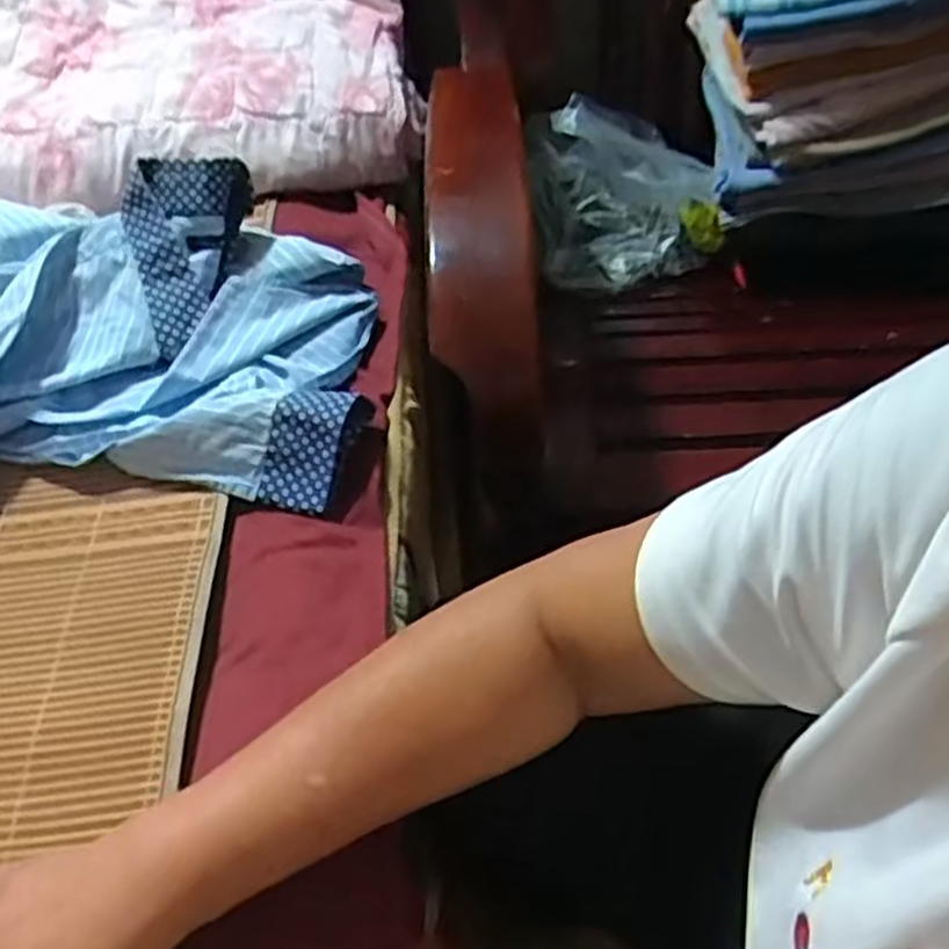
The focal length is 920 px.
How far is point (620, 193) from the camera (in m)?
0.87
